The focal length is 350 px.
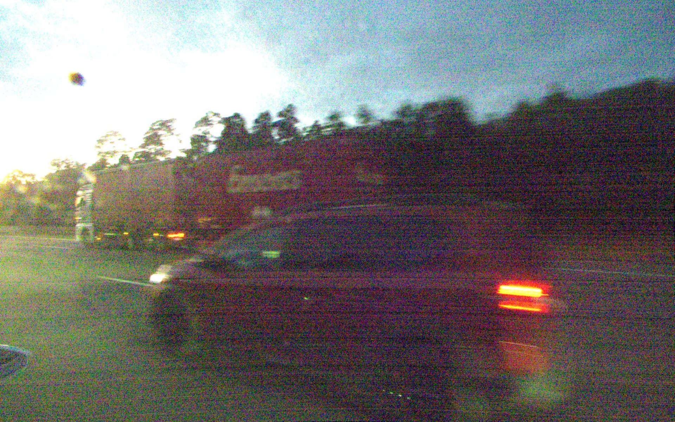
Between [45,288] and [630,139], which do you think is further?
[630,139]

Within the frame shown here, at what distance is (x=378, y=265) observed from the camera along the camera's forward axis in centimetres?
258

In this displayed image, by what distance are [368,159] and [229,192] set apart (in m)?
5.96

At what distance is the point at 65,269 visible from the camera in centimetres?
1041

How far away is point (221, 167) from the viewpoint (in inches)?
525

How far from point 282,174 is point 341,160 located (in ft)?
7.82

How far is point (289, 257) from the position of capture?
3.13m

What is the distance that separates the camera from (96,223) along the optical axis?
1882 centimetres

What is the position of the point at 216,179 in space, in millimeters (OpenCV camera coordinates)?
(-4767, -1418, 13526)

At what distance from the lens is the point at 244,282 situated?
10.9 feet

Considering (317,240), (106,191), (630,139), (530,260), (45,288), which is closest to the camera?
(530,260)

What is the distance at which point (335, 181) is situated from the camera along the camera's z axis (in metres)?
10.6

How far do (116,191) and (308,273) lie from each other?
721 inches

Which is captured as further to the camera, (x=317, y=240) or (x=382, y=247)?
(x=317, y=240)

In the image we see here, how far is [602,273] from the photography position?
371 inches

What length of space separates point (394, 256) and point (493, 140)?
1380 inches

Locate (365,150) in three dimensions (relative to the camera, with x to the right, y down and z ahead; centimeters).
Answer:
(82, -187, 1004)

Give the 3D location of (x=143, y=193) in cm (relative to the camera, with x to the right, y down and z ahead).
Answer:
(-913, -109, 1623)

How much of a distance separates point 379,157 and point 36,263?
39.5ft

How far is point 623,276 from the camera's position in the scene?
8.94 metres

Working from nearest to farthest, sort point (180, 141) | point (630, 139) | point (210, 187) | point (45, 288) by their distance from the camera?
point (45, 288) < point (210, 187) < point (630, 139) < point (180, 141)

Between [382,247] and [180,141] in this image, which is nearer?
[382,247]

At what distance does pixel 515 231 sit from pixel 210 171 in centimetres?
1464
